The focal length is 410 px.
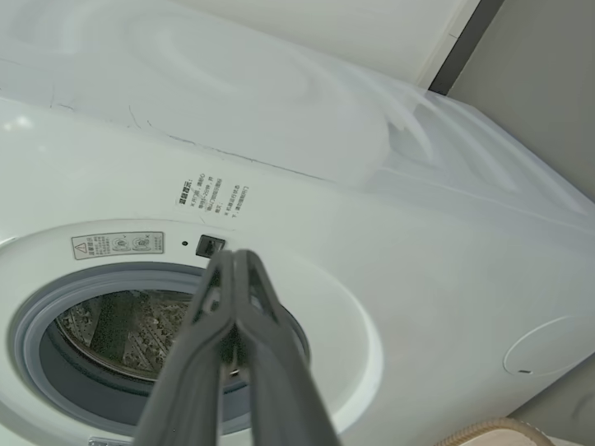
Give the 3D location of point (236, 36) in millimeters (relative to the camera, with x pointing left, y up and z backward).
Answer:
(88, 266, -578)

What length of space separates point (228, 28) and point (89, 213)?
0.432m

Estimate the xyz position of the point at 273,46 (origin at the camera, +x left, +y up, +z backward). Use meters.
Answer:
(0.038, 0.269, -0.628)

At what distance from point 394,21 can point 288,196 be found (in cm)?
65.1

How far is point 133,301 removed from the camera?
771 mm

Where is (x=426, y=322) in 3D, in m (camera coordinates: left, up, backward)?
(-0.122, -0.095, -0.411)

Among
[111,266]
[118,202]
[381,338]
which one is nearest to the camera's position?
[118,202]

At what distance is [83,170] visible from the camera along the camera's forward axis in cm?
26.4

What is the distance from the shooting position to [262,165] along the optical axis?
0.939ft

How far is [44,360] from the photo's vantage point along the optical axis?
42.6cm

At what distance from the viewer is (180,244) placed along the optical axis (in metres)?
0.337

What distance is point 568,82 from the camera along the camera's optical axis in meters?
0.652

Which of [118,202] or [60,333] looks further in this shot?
[60,333]

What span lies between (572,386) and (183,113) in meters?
0.551

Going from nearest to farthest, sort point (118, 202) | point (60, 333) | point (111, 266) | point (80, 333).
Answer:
point (118, 202), point (111, 266), point (60, 333), point (80, 333)

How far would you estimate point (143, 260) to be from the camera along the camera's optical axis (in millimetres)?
345

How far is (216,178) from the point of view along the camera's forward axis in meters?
0.284

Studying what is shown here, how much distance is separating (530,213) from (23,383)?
58.4 centimetres

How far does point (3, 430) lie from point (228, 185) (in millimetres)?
480

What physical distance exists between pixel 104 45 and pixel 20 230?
18.5 centimetres

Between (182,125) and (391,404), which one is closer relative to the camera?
(182,125)

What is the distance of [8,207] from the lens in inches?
10.68

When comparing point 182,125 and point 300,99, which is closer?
point 182,125
